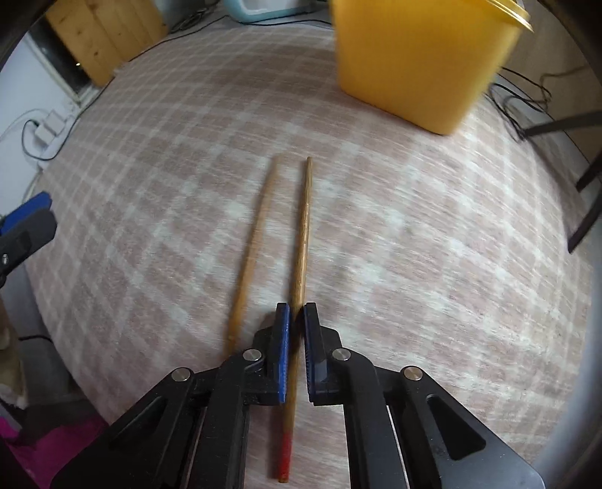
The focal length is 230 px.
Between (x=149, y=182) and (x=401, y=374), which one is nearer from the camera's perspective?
(x=401, y=374)

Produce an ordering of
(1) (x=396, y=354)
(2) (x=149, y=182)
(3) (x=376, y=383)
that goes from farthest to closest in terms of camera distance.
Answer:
(2) (x=149, y=182)
(1) (x=396, y=354)
(3) (x=376, y=383)

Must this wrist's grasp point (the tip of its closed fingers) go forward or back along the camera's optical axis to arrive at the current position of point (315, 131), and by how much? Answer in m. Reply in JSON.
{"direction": "forward", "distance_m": 0.028}

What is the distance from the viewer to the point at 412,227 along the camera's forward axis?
131mm

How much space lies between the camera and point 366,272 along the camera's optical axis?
12.6 centimetres

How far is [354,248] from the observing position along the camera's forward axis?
13.1 cm

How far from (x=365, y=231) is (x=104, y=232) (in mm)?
215

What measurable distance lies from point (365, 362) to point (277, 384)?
0.105 ft

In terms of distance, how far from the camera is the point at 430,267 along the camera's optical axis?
0.123m

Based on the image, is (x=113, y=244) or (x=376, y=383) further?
(x=113, y=244)

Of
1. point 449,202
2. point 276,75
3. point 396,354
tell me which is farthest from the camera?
point 276,75

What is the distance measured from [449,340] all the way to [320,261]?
0.094 metres

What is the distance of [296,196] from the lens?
143mm

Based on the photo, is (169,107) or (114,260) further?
(169,107)

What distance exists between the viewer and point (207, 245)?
0.140 metres

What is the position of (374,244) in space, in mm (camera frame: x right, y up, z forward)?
(45, 3, 130)

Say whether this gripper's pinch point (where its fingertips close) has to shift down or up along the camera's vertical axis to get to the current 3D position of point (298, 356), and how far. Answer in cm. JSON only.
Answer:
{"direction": "down", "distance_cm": 2.1}

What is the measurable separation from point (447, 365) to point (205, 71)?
1.212 ft

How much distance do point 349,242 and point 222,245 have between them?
0.077 metres

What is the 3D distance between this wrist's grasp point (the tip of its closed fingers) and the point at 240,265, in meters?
0.044

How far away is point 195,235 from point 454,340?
178mm

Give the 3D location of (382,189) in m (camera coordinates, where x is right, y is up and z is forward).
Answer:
(0.055, 0.039, 0.139)

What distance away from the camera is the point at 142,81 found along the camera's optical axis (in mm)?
232

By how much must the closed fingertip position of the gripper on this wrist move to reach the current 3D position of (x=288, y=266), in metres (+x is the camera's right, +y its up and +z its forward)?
(-0.006, 0.027, 0.003)

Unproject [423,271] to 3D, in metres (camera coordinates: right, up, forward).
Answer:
(0.075, -0.012, 0.123)

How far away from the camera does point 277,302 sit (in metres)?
0.127

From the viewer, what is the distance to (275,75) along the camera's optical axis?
0.185 meters
